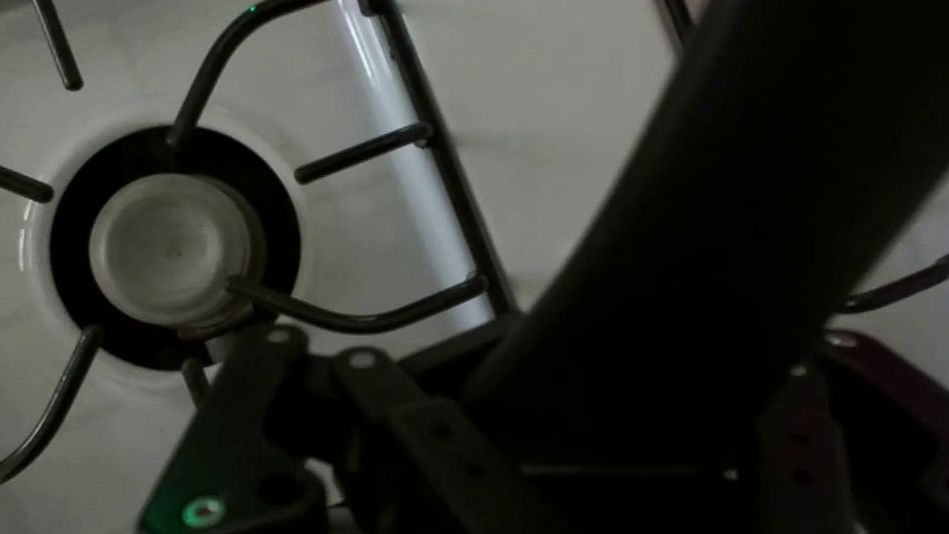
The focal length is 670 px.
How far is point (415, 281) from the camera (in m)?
0.286
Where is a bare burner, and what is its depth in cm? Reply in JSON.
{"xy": [174, 247], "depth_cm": 26.6}
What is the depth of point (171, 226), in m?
0.265
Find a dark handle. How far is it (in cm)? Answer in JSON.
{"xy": [755, 165], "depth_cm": 7.0}
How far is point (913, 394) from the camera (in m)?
0.106
